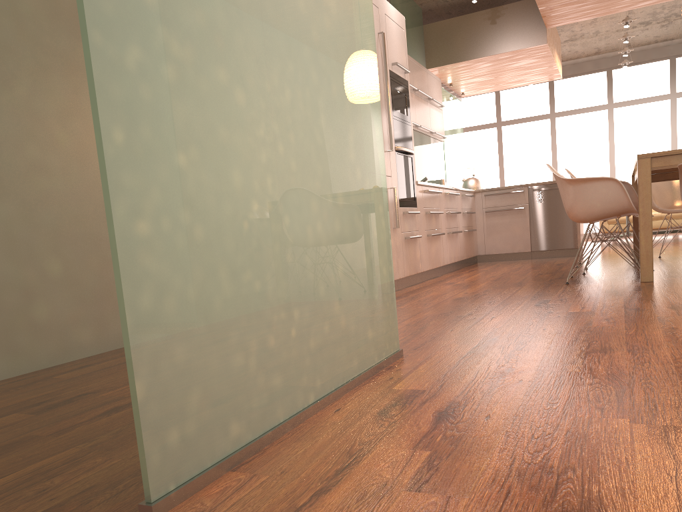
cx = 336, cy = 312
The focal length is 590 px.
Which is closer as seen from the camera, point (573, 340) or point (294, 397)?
point (294, 397)

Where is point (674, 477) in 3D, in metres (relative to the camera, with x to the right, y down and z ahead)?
(0.58, 0.28, 1.01)

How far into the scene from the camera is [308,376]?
5.11 ft

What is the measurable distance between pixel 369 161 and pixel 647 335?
1213mm

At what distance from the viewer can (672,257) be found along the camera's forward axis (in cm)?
559

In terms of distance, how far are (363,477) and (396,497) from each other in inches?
4.4

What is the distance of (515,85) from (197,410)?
9.62 m

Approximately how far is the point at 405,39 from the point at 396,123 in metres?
0.85

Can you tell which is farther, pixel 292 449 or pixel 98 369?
pixel 98 369

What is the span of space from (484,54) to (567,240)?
2.74 metres

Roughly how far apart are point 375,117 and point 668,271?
3315 mm

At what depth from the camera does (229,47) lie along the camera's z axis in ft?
4.19

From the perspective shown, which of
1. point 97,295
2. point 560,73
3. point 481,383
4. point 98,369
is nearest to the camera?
point 481,383

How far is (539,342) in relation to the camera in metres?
2.23

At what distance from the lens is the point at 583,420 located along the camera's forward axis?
4.38 feet

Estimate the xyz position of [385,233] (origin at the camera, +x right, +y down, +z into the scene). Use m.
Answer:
(0.17, -0.29, 2.09)

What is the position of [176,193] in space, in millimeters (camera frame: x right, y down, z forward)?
(-303, -226, 1110)

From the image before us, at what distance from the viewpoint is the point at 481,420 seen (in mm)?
1397

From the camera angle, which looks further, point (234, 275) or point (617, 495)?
point (234, 275)

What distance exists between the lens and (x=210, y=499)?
109 centimetres

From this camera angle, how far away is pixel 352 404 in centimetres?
163

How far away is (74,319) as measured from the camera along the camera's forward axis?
2777 mm

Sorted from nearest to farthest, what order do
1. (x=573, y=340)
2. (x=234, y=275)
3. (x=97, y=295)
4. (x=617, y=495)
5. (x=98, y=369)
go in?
(x=617, y=495)
(x=234, y=275)
(x=573, y=340)
(x=98, y=369)
(x=97, y=295)
